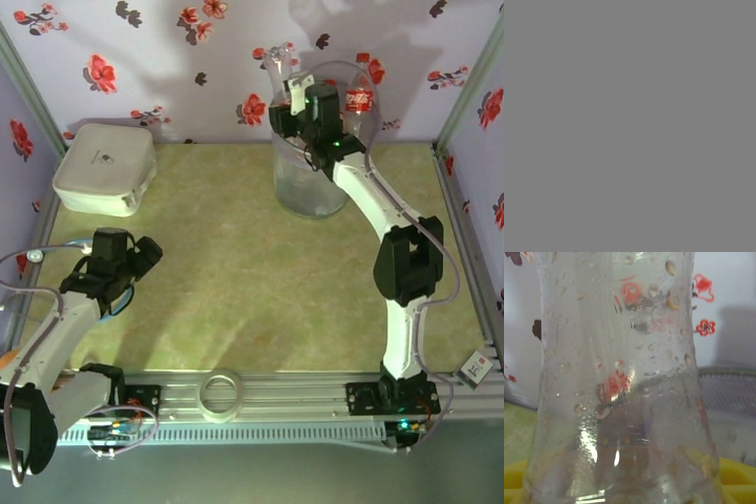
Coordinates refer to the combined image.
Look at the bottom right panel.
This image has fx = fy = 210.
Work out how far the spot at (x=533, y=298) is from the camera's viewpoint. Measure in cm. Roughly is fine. Estimated at 29 cm.
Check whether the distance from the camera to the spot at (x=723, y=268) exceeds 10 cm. yes
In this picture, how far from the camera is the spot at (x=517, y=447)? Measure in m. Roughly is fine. It's about 0.40 m away.
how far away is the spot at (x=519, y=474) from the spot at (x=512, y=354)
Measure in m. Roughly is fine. It's about 0.39 m.
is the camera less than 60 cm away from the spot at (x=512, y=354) yes
